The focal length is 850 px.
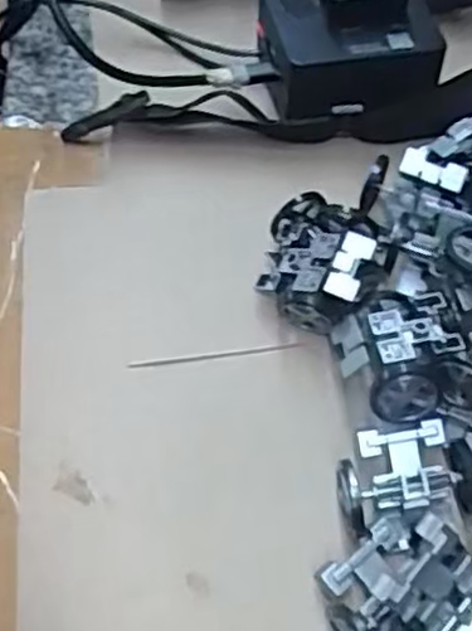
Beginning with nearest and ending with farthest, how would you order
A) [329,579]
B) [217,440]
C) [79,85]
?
[329,579] < [217,440] < [79,85]

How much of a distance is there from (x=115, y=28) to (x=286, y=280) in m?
0.193

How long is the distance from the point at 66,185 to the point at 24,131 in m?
0.045

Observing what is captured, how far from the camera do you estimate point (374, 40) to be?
0.389 meters

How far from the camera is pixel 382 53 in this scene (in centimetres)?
38.7

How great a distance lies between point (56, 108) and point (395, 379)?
9.08 inches

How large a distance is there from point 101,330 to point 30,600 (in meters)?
0.108

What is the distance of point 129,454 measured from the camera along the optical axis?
0.324 metres

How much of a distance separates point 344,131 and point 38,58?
0.550ft

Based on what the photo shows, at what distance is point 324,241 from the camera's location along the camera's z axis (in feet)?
1.137

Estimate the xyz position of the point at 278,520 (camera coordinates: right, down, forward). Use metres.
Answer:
(0.016, 0.076, 0.312)

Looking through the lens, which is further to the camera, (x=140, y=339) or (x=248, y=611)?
(x=140, y=339)

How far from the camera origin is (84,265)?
36.9 centimetres

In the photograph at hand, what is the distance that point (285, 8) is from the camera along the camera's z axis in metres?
0.403

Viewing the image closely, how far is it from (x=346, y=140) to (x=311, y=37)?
0.051 meters

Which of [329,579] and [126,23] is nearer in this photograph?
[329,579]

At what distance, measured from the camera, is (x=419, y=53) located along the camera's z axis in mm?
387

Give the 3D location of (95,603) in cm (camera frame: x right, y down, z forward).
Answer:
(-4.8, 9.8, 29.4)

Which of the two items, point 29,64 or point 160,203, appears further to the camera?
point 29,64

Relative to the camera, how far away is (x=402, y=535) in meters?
0.303

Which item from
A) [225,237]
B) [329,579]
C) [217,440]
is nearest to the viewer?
[329,579]

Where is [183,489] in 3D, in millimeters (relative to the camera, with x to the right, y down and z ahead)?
(-19, 65, 318)

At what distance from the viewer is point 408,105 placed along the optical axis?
39.3 cm
